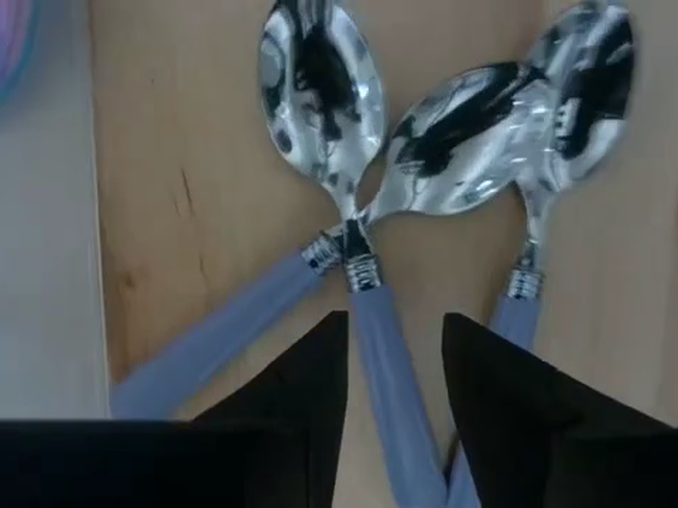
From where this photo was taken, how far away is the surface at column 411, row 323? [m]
I'd say 0.141 m.

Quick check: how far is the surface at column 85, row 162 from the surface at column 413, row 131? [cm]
They're about 9.6 cm apart.

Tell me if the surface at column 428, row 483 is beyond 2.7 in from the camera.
Yes.

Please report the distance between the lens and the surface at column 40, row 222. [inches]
Roughly 5.6 in.

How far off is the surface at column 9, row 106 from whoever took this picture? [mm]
About 136 mm from the camera.

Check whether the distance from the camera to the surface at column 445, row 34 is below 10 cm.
No.

